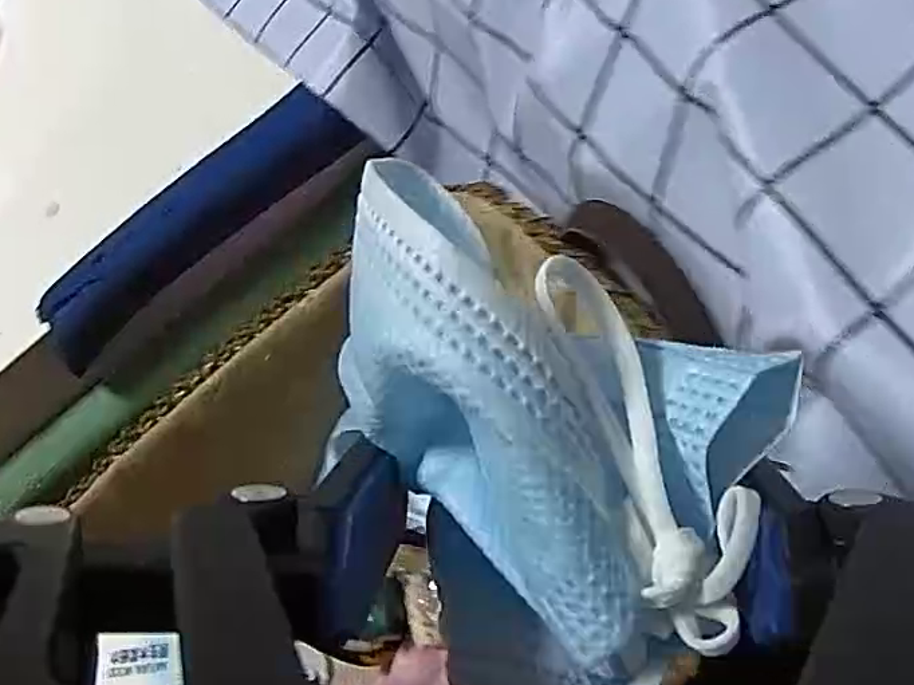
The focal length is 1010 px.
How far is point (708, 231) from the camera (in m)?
0.261
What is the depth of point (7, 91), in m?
0.575
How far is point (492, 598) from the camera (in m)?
0.120
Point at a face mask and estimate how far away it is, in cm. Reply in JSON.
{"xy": [582, 452], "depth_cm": 11.9}
